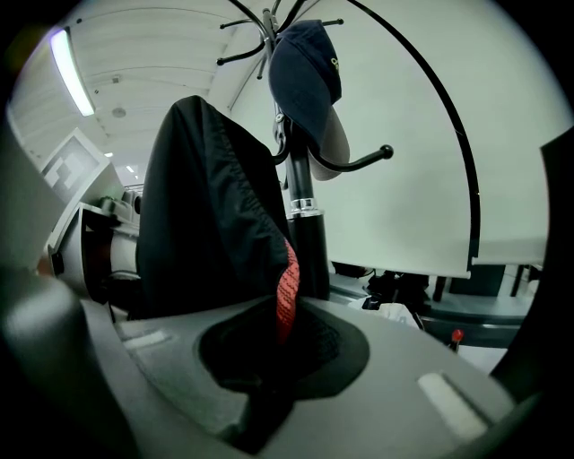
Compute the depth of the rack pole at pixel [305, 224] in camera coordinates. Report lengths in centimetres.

15.9

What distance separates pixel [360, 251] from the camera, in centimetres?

47.1

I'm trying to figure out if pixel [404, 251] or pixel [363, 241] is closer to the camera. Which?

pixel [404, 251]

